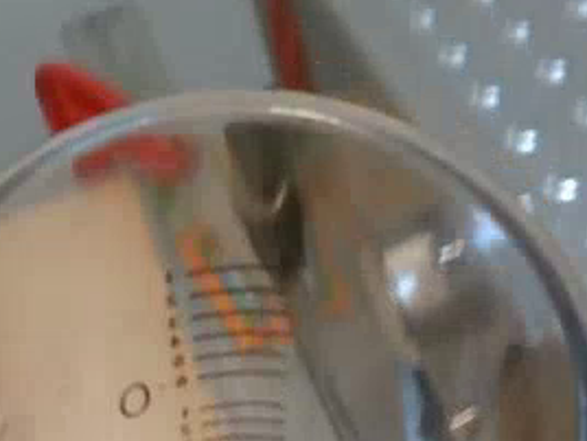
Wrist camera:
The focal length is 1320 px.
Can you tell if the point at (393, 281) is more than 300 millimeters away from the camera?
Nope.

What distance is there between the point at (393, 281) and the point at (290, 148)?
Roughly 1.7 centimeters.

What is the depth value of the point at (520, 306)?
Roughly 11.5 centimeters.

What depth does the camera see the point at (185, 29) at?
Roughly 134.4 centimeters.

